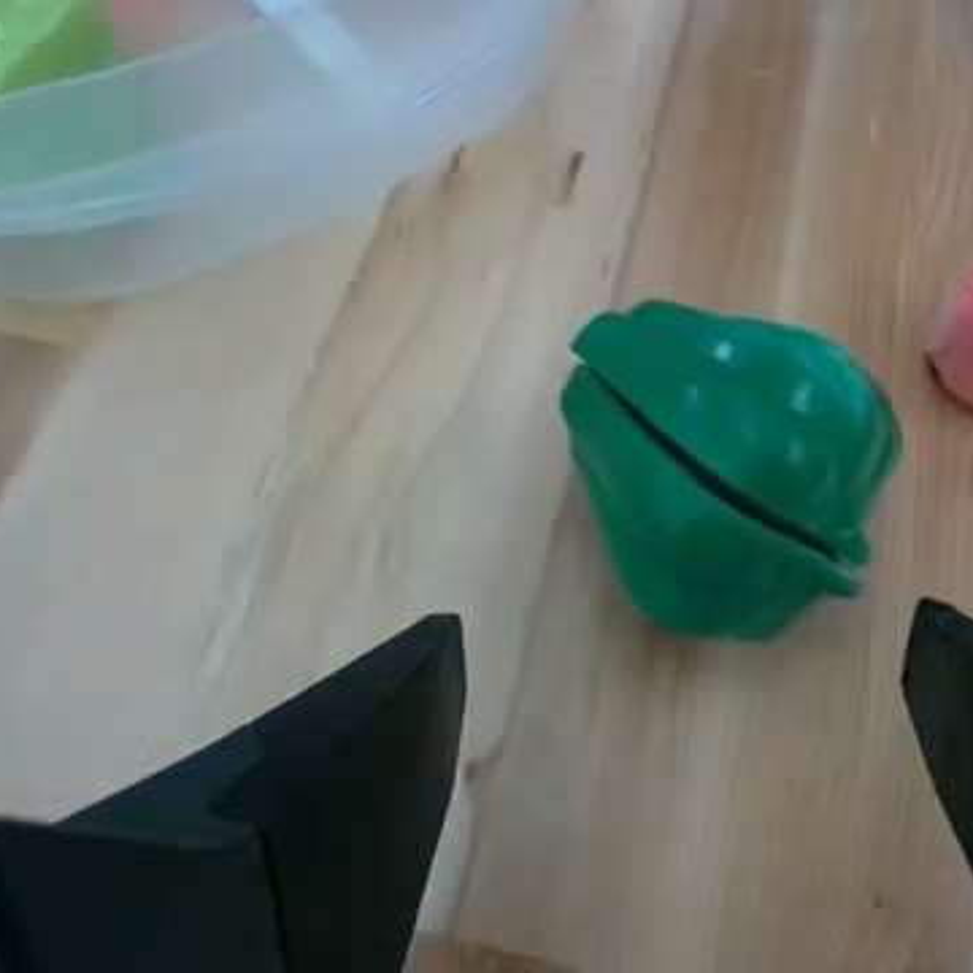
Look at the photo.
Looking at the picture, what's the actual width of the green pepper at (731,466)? about 2 inches
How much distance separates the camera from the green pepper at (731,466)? about 5 inches
